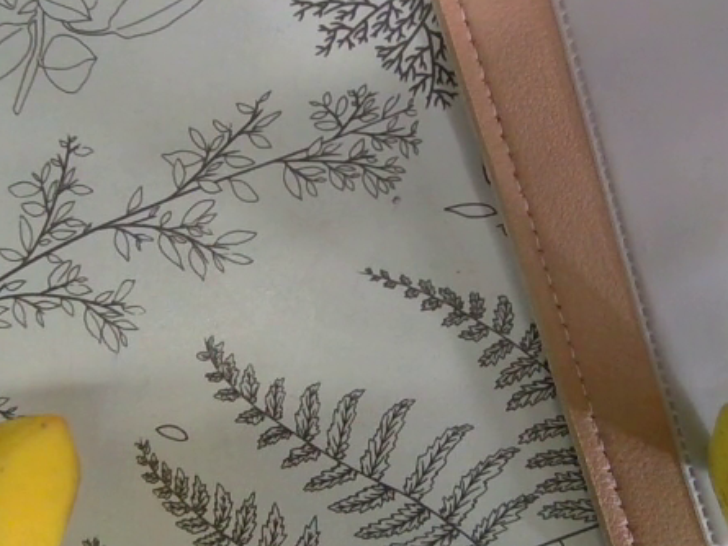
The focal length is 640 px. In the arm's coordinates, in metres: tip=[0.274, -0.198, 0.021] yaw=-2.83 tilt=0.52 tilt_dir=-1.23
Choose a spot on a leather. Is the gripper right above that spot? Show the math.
Leather: pixel (503, 35)
Where the gripper would land: (393, 428)
Offset right in the image: about 0.018 m
Offset up in the image: about 0.062 m
Image right, in the arm's axes = (cos(yaw), sin(yaw)) = (cos(-2.83), sin(-2.83)) = (-0.952, -0.307)
Image up, in the arm's axes = (-sin(yaw), cos(yaw)) = (0.307, -0.952)
Move = offset right * image right + offset up * image up = 0.018 * (-0.952, -0.307) + 0.062 * (0.307, -0.952) = (0.002, -0.065) m
New position = tip + move = (0.274, -0.198) + (0.002, -0.065) = (0.276, -0.263) m
Length of the move = sqrt(0.002^2 + (-0.065)^2) = 0.065 m
Lined up (within 0.02 m)? 0.065 >= 0.02, so no
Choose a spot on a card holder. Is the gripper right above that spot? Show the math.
Card holder: pixel (678, 53)
Where the gripper would land: (393, 428)
Offset right in the image: about 0.045 m
Offset up in the image: about 0.059 m
Image right, in the arm's axes = (cos(yaw), sin(yaw)) = (cos(-2.83), sin(-2.83)) = (-0.952, -0.307)
Image up, in the arm's axes = (-sin(yaw), cos(yaw)) = (0.307, -0.952)
Move = offset right * image right + offset up * image up = 0.045 * (-0.952, -0.307) + 0.059 * (0.307, -0.952) = (-0.025, -0.070) m
New position = tip + move = (0.274, -0.198) + (-0.025, -0.070) = (0.249, -0.268) m
Length of the move = sqrt((-0.025)^2 + (-0.070)^2) = 0.074 m
Lined up (within 0.02 m)? 0.074 >= 0.02, so no
